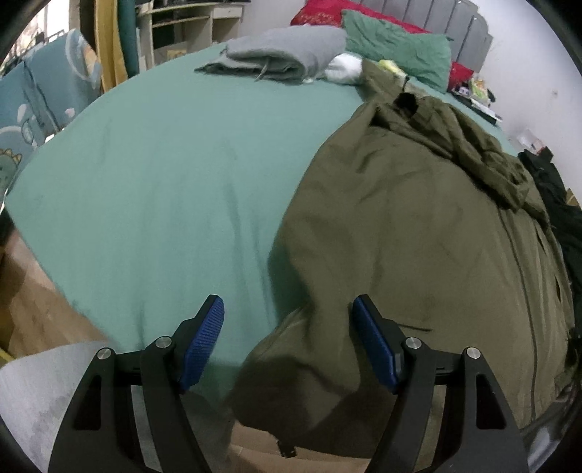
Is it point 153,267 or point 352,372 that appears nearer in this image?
point 352,372

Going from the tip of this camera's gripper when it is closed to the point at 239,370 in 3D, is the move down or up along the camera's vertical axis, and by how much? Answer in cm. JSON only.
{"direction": "down", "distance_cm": 4.4}

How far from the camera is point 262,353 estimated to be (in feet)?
0.364

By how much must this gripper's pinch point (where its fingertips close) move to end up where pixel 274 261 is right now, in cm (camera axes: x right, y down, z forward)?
(-0.9, -1.8, 2.5)

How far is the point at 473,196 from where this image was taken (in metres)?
0.230

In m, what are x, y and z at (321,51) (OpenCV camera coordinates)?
(0.064, -0.367, 0.325)

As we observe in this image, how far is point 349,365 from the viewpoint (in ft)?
0.326

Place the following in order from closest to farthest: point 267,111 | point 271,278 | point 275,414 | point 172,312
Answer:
1. point 275,414
2. point 172,312
3. point 271,278
4. point 267,111

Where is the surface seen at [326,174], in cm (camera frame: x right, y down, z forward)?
(3.0, -5.0, 17.1)

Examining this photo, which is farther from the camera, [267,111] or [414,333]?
[267,111]

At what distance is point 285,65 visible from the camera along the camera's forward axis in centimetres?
33.1

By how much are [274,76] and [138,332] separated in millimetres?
450

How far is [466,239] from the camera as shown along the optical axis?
0.621 feet

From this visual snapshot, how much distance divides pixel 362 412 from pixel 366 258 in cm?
10.3

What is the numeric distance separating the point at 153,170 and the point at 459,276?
0.315m

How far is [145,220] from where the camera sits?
0.512ft

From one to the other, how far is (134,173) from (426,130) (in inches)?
16.57

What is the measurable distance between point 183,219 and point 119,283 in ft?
0.235

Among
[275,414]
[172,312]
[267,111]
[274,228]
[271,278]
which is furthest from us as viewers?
[267,111]

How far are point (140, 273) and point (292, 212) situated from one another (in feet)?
0.382

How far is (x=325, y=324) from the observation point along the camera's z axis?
107mm

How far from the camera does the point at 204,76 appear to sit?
13.36 inches

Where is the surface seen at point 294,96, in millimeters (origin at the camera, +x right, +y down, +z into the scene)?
(10, -235, 320)

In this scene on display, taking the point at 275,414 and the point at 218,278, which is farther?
the point at 218,278

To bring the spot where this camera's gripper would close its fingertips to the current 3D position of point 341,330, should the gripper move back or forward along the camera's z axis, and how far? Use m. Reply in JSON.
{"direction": "back", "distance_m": 0.024}

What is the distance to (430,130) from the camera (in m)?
0.289

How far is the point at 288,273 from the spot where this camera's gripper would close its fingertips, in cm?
2.4
